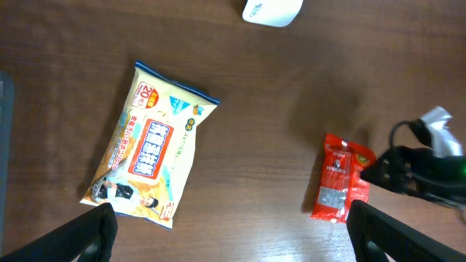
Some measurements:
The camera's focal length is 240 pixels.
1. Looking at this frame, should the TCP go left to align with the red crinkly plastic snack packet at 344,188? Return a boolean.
False
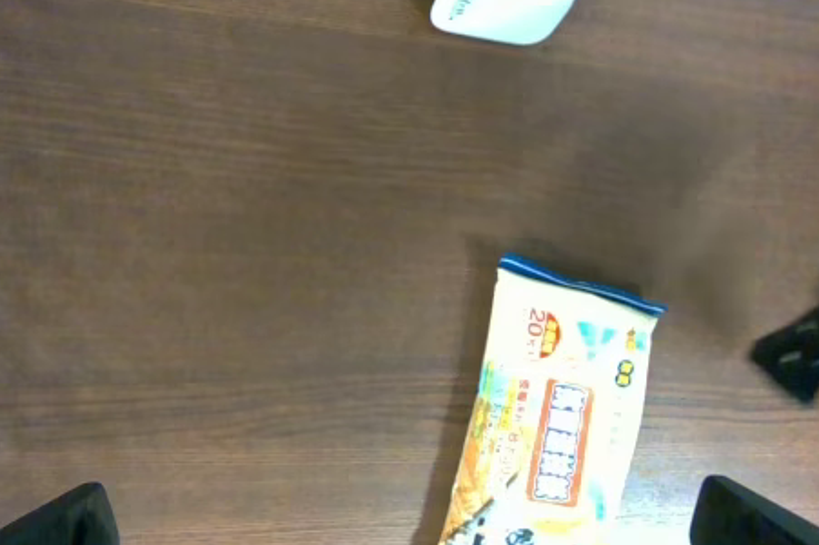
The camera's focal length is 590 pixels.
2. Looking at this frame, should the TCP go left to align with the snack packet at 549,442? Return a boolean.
False
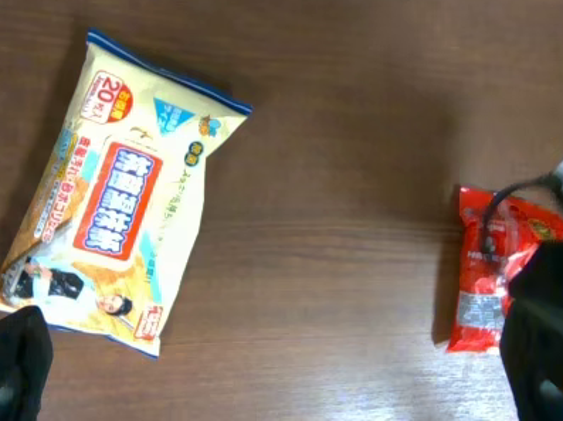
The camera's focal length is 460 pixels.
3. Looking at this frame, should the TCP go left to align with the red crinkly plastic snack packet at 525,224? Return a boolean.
False
